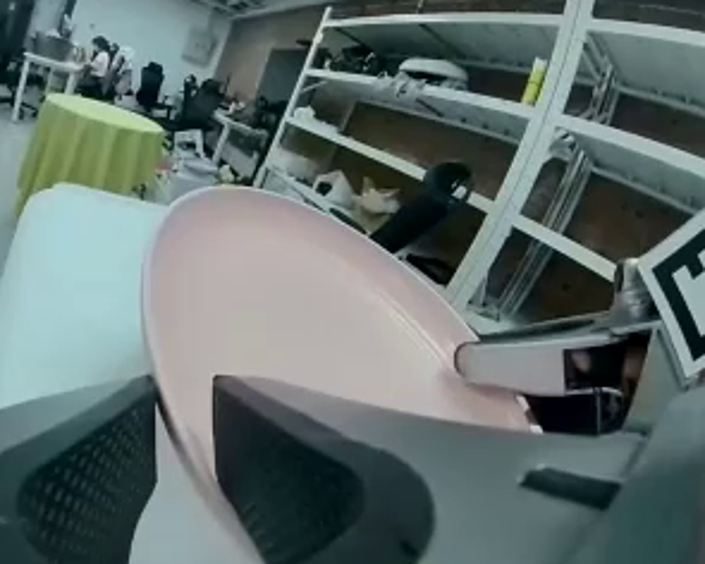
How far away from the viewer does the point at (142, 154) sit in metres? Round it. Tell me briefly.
The depth is 1.3 meters.

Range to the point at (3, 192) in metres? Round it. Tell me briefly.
Roughly 1.4 meters from the viewpoint.

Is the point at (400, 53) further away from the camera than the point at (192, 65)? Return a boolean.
False

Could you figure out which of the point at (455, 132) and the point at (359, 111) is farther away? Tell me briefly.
The point at (359, 111) is further away.

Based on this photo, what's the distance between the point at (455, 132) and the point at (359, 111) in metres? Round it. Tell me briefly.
Somewhere around 1.0 meters.

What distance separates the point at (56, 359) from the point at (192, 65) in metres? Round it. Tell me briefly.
Estimated: 6.4 meters.

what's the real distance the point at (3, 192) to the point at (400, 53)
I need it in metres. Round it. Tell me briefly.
They're about 3.2 meters apart.

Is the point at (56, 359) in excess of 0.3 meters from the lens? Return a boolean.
False

